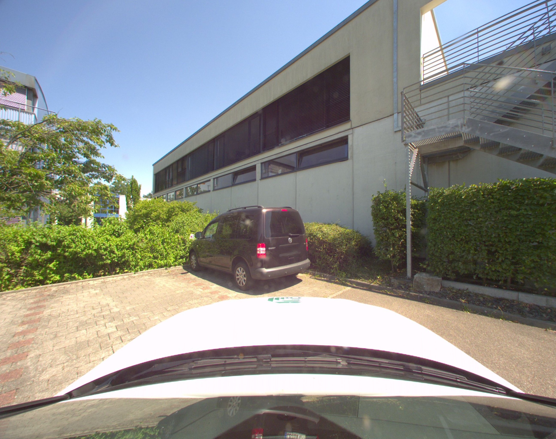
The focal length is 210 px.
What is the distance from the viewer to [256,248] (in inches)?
167

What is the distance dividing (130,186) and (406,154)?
1403 inches

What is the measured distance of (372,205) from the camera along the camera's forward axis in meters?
5.11

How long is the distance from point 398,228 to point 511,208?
1.92m

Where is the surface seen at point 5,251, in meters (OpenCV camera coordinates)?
(-6.27, 0.75, 4.71)

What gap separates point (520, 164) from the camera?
13.6 feet

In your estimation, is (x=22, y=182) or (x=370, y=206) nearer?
(x=370, y=206)

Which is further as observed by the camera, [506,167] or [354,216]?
[354,216]

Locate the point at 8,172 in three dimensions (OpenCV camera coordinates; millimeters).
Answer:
(-8214, -1356, 6261)

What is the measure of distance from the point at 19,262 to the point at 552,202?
34.6ft

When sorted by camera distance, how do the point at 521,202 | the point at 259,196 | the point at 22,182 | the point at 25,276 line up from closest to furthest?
the point at 521,202 → the point at 25,276 → the point at 22,182 → the point at 259,196

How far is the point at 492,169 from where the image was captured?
17.4 ft

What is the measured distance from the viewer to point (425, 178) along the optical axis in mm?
6050

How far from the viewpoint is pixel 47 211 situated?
6792 mm

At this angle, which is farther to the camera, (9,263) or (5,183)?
(5,183)

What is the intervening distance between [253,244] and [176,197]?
21025 millimetres

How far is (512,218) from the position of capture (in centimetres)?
345

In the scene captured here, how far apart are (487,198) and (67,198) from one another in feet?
38.0

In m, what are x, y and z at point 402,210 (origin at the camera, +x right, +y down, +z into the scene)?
(2.86, -0.18, 4.93)

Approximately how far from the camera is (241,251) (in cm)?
469

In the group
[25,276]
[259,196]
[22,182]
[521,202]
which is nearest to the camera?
[521,202]

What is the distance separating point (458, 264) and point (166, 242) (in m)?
8.00

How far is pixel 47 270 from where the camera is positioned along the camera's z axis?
5100 millimetres
